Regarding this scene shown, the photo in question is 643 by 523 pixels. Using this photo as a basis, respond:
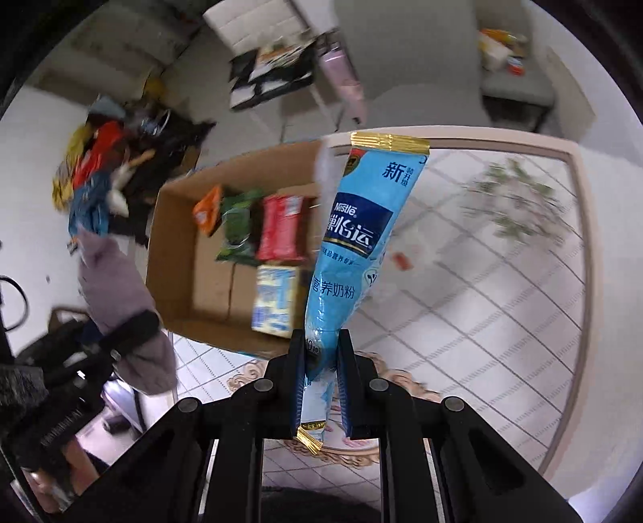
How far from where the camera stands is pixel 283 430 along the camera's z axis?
0.063m

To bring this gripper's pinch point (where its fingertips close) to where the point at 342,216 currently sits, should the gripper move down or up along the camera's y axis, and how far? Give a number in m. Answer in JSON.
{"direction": "up", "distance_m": 0.058}

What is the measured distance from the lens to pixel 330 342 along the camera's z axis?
4.17 inches

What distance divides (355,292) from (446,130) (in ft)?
1.195

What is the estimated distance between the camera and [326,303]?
10.2 centimetres

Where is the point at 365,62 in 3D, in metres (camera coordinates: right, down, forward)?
(0.142, -0.648, 0.547)

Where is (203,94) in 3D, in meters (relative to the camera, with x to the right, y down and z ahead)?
(-1.158, -1.791, 1.807)

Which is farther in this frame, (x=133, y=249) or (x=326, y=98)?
(x=133, y=249)

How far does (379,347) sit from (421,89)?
2.641 feet

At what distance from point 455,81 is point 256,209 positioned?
78.4 cm

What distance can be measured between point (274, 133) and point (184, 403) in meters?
1.471

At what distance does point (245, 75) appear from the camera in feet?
2.968

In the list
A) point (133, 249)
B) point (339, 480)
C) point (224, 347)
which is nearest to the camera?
point (224, 347)

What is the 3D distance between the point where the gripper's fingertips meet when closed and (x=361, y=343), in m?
0.230

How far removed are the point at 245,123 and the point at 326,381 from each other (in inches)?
72.98

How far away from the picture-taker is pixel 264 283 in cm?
33.8

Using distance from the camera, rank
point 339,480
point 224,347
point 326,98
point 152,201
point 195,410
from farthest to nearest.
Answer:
point 152,201, point 326,98, point 339,480, point 224,347, point 195,410

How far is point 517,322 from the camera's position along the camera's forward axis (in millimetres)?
257

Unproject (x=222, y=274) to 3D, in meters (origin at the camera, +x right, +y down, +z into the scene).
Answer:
(-0.182, 0.004, 0.440)

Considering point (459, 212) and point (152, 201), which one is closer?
point (459, 212)

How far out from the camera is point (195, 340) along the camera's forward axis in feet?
0.970

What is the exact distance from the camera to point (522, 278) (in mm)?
259

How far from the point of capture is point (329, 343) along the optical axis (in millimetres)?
106

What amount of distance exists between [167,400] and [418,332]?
2.082 ft

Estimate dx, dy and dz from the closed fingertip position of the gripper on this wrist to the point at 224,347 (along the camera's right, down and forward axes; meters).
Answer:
(-0.114, 0.052, 0.141)

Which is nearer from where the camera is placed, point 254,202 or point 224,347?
point 224,347

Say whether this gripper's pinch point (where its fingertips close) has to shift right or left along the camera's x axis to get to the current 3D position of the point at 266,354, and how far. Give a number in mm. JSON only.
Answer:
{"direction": "left", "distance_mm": 60}
